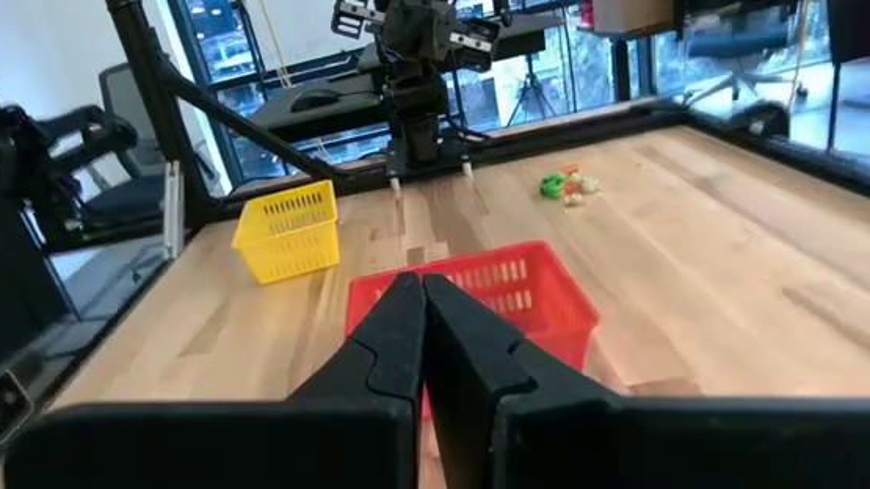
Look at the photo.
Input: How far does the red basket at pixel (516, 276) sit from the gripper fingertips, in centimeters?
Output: 29.4
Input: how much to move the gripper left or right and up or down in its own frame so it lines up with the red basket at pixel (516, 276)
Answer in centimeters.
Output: right 9.4 / down 13.0
